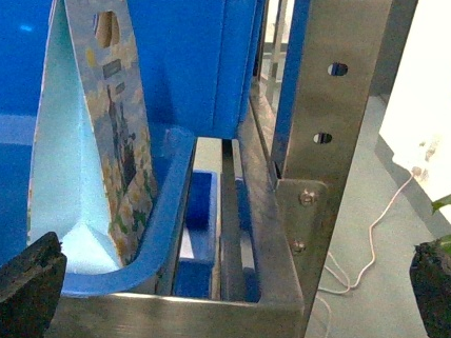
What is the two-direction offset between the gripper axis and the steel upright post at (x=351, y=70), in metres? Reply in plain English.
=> The sideways and vertical offset from the gripper's axis to the steel upright post at (x=351, y=70) is 0.09m right and 0.02m down.
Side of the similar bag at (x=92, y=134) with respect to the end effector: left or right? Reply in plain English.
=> To line up with the similar bag at (x=92, y=134), the gripper must shift left.
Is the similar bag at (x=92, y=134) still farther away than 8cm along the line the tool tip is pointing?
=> yes
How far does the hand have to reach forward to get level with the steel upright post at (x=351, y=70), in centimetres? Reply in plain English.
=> Along where the gripper points, the separation between its tips and the steel upright post at (x=351, y=70) is 18cm.
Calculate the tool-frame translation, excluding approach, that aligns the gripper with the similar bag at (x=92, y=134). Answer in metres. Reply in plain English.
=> The in-plane displacement from the gripper axis to the similar bag at (x=92, y=134) amounts to 0.07m left and 0.04m down.
